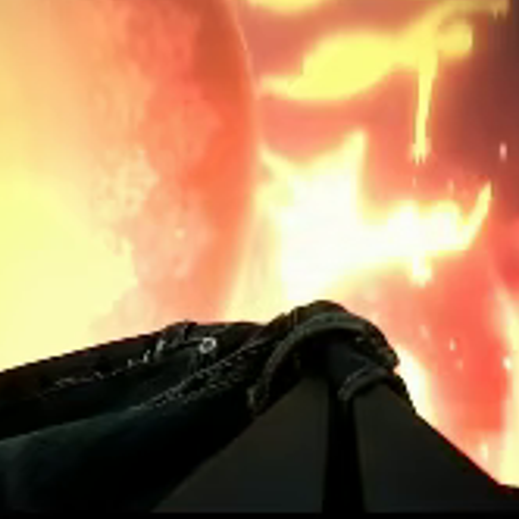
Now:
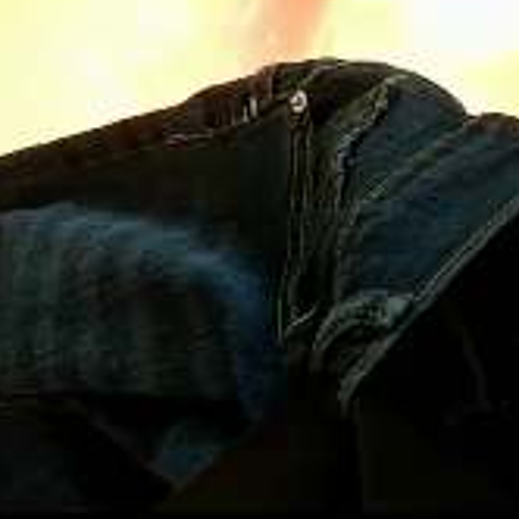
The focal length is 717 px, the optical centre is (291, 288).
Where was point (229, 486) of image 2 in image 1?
on the gripper
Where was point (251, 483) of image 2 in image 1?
on the gripper
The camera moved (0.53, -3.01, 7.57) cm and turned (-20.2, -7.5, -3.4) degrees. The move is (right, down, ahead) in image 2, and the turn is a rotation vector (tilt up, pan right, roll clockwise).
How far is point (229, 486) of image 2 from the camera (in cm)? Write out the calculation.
Same point in image 1: it moves with the camera, so can't triangulate
Depth ≈ 11.0 cm
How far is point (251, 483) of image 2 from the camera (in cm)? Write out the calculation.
Same point in image 1: it moves with the camera, so can't triangulate
Depth ≈ 11.1 cm
